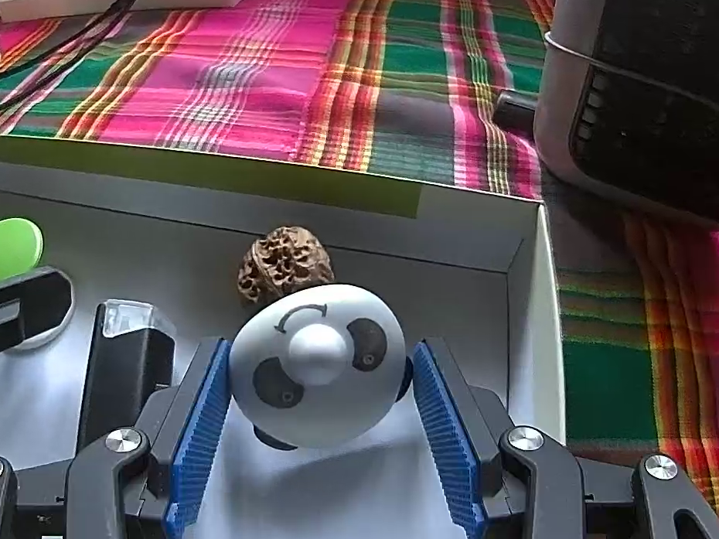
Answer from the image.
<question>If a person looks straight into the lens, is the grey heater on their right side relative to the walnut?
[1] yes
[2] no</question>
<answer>2</answer>
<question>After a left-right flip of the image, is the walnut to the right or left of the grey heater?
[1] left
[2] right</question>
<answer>2</answer>
